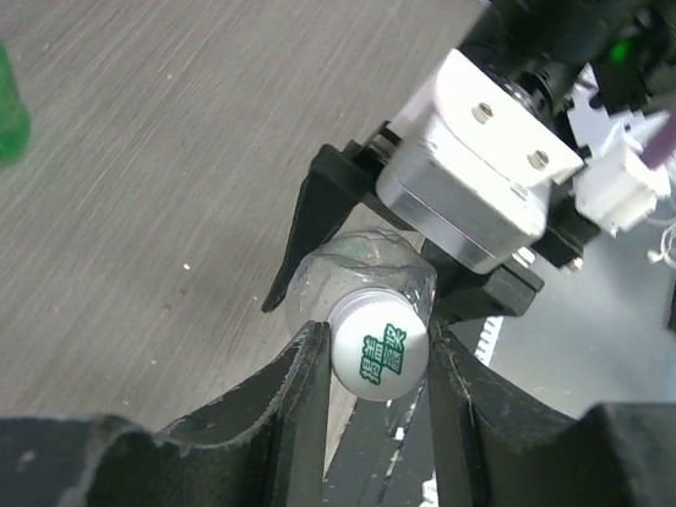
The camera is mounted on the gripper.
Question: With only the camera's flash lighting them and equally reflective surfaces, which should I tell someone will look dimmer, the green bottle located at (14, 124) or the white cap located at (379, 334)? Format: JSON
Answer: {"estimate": "the green bottle"}

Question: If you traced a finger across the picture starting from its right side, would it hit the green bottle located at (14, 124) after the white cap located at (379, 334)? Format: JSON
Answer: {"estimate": "yes"}

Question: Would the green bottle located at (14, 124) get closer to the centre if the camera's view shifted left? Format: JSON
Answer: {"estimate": "yes"}

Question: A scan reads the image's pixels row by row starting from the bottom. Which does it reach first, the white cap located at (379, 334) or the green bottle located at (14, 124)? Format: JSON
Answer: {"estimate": "the white cap"}

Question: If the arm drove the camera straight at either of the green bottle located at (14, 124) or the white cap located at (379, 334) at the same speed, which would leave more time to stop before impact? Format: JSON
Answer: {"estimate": "the green bottle"}

